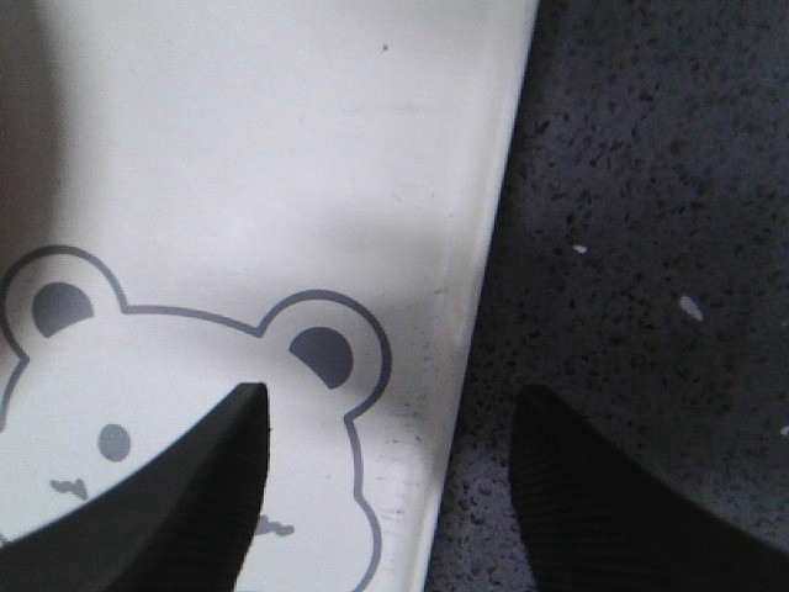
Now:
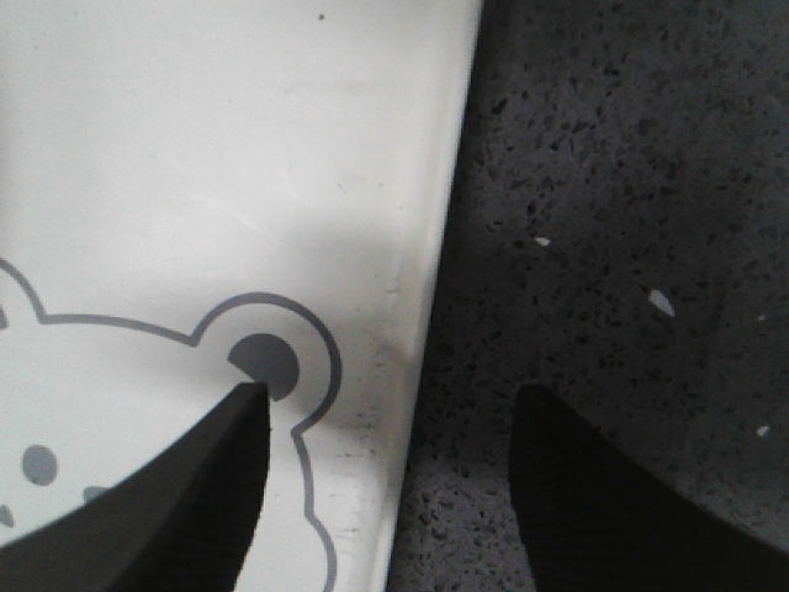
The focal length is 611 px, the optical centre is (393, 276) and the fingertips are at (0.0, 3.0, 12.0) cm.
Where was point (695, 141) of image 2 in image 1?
[724, 160]
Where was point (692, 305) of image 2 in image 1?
[719, 310]
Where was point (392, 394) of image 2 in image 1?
[438, 385]
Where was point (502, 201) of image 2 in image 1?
[543, 212]
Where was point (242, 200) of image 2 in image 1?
[307, 206]
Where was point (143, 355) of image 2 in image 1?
[213, 345]
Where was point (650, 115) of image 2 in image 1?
[681, 136]
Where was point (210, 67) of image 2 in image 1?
[284, 89]
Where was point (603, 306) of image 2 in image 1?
[636, 310]
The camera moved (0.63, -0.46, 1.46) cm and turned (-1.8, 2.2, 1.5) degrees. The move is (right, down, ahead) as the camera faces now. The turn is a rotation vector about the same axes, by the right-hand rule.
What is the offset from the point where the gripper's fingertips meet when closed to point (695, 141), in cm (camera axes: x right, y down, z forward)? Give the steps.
Match in image 1: (724, 160)
Lens distortion: small
Corrected for the turn = (724, 160) rotated by (1.8, -2.2, -1.5) degrees = (693, 134)
Disparity in y = 134 − 141 = -7 px, too small to triangulate
Depth ≈ 13.2 cm
Right of the camera = (x − centre x) × depth ÷ focal length = (695 − 393) × 13.2 ÷ 611 = 6.5 cm
Down from the camera = (y − centre y) × depth ÷ focal length = (141 − 276) × 13.2 ÷ 611 = -2.9 cm
Offset = (right, down, depth) − fingertips = (6.5, -2.9, 13.2) − (0.0, 3.0, 12.0) = (6.5, -5.9, 1.2) cm
Between the fingers? no
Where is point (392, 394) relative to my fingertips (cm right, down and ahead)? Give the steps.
Match in image 1: (438, 385)
Lens distortion: small
Corrected for the turn = (438, 385) rotated by (1.8, -2.2, -1.5) degrees = (417, 364)
Disparity in y = 364 − 394 = -30 px
Pixels from centre = 364 − 276 = 88 px
Depth = (focal length × move down − pixels from centre × move ahead) ÷ disparity = (611 × (-0.46) − 88 × 1.46) ÷ (-30) = (-281.06 − 128.48) ÷ (-30) = -409.54 ÷ (-30) = 13.7 cm
Right of the camera = (x − centre x) × depth ÷ focal length = (392 − 393) × 13.7 ÷ 611 = 0.0 cm
Down from the camera = (y − centre y) × depth ÷ focal length = (394 − 276) × 13.7 ÷ 611 = 2.6 cm
Offset = (right, down, depth) − fingertips = (0.0, 2.6, 13.7) − (0.0, 3.0, 12.0) = (0.0, -0.4, 1.7) cm
Between the fingers? no
